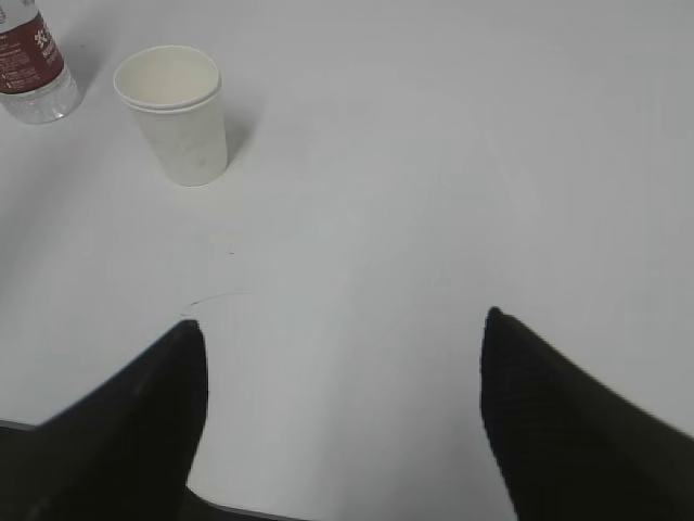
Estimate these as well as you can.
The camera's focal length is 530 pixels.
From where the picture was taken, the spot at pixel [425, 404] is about 33.1 cm away.
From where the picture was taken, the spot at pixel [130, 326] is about 36.2 cm away.
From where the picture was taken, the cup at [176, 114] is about 36.4 cm away.
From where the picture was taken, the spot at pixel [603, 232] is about 41.5 cm away.
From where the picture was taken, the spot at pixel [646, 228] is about 41.8 cm away.
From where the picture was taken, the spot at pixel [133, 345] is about 35.3 cm away.
